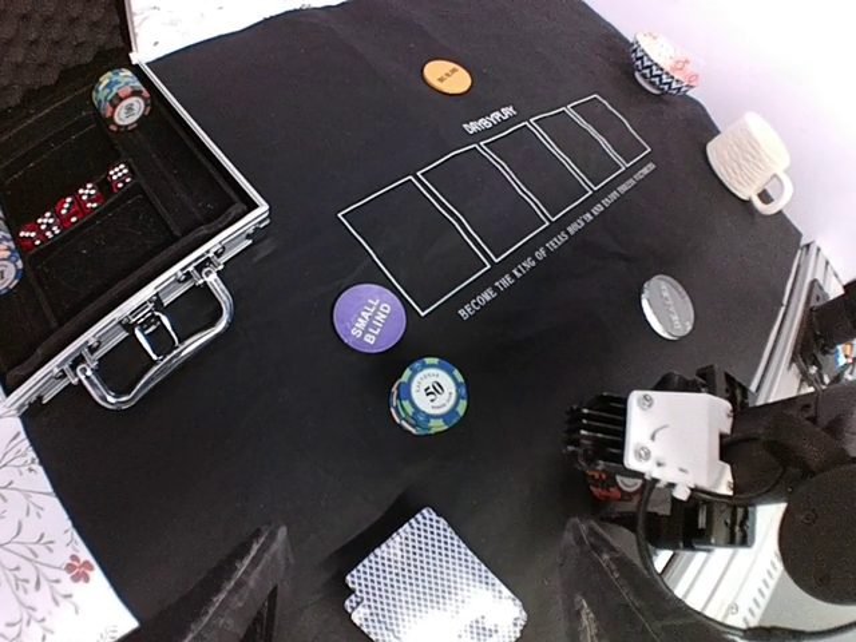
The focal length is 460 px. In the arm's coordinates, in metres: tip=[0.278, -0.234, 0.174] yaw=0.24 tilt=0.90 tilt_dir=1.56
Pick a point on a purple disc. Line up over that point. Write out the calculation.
Purple disc: at (369, 317)
Going straight down, the gripper lands at: (340, 520)
Gap right in the image ≈ 0.012 m
Gap up in the image ≈ 0.126 m
Image right, in the arm's axes = (cos(yaw), sin(yaw)) = (cos(0.24), sin(0.24)) = (0.971, 0.238)
Image up, in the arm's axes = (-sin(yaw), cos(yaw)) = (-0.238, 0.971)
Move = gap right × image right + gap up × image up = 0.012 × (0.971, 0.238) + 0.126 × (-0.238, 0.971) = (-0.018, 0.125) m
Goal = tip + move = (0.278, -0.234) + (-0.018, 0.125) = (0.260, -0.109) m
Length of the move = √((-0.018)² + 0.125²) = 0.126 m
Lined up to begin with (within 0.02 m)? 0.126 ≥ 0.02, so no
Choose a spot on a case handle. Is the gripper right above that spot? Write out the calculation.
Case handle: at (114, 401)
Going straight down, the gripper lands at: (340, 520)
Gap right in the image ≈ -0.139 m
Gap up in the image ≈ 0.052 m
Image right, in the arm's axes = (cos(yaw), sin(yaw)) = (cos(0.24), sin(0.24)) = (0.971, 0.238)
Image up, in the arm's axes = (-sin(yaw), cos(yaw)) = (-0.238, 0.971)
Move = gap right × image right + gap up × image up = -0.139 × (0.971, 0.238) + 0.052 × (-0.238, 0.971) = (-0.147, 0.017) m
Goal = tip + move = (0.278, -0.234) + (-0.147, 0.017) = (0.131, -0.217) m
Length of the move = √((-0.147)² + 0.017²) = 0.148 m
Lined up (within 0.02 m)? 0.148 ≥ 0.02, so no
